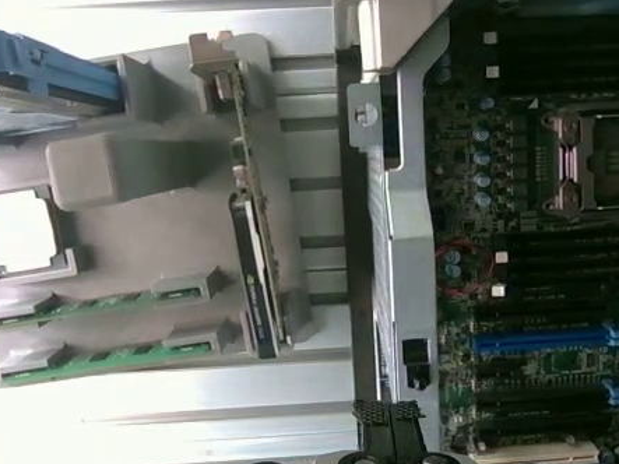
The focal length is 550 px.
Input: Please tell me the depth of point (482, 452) as seen from the camera. Report lengths in centimeters.
Output: 36.3 cm
Input: Checking: how far is point (492, 358) from my camera right now? Report lengths in centimeters.
Output: 36.0 cm
Input: distance from point (482, 452) to point (461, 263)? Report lengths in centimeters.
Output: 12.9 cm
Input: What's the camera depth reading for point (255, 11)? Report lengths in centimeters.
Output: 35.4 cm
Input: If I'm looking through this camera, how far away is point (454, 16)? Report lengths in centimeters.
Output: 32.3 cm
Input: Quick one: depth of point (486, 362)? Report lengths in centimeters.
Output: 36.0 cm
Input: What depth does the camera see point (461, 263) at? Report lengths in centimeters.
Output: 35.2 cm
